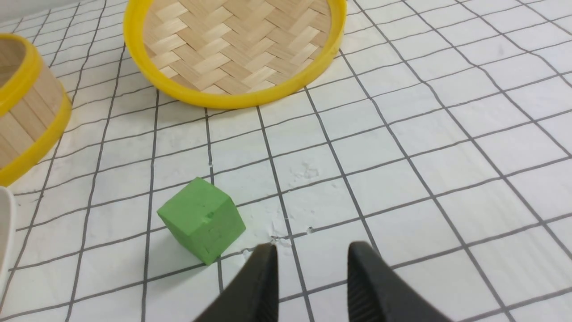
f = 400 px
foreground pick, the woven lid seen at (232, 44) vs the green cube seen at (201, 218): the green cube
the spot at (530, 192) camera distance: 0.252 m
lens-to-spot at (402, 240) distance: 0.245 m
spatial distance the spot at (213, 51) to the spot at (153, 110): 0.086 m
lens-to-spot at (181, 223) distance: 0.239 m
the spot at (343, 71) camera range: 0.386 m
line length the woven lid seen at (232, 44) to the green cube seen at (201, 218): 0.242 m
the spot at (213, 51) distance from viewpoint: 0.418 m
